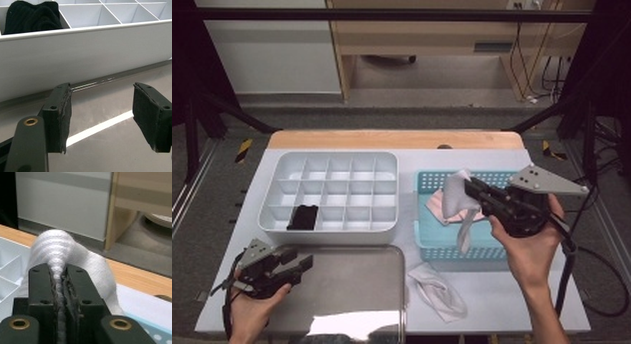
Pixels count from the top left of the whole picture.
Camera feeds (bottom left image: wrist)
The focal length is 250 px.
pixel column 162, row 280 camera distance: 56.5 cm
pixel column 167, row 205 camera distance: 150.0 cm
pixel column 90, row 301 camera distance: 8.1 cm
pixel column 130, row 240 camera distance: 190.6 cm
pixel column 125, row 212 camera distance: 186.6 cm
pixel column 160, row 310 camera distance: 46.7 cm
